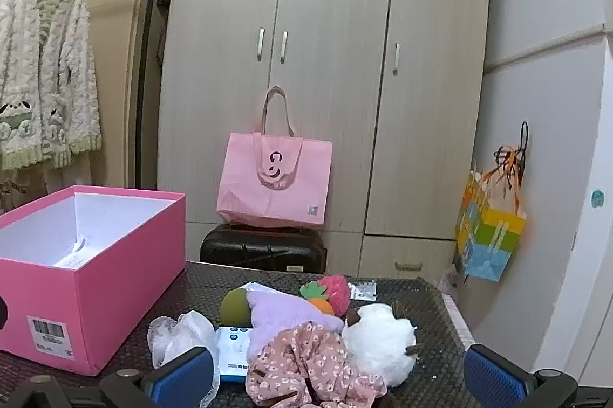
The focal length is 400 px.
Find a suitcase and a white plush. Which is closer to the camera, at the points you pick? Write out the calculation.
Suitcase: at (290, 249), depth ≈ 110.0 cm
White plush: at (376, 342), depth ≈ 34.8 cm
Comparison: 34.8 < 110.0
Answer: white plush
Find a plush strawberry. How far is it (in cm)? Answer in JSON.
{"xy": [335, 284], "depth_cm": 47.7}
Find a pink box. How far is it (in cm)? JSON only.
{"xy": [71, 240], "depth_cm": 53.1}
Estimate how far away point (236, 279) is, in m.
0.552
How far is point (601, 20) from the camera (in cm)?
57.0
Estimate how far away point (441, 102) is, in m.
1.202
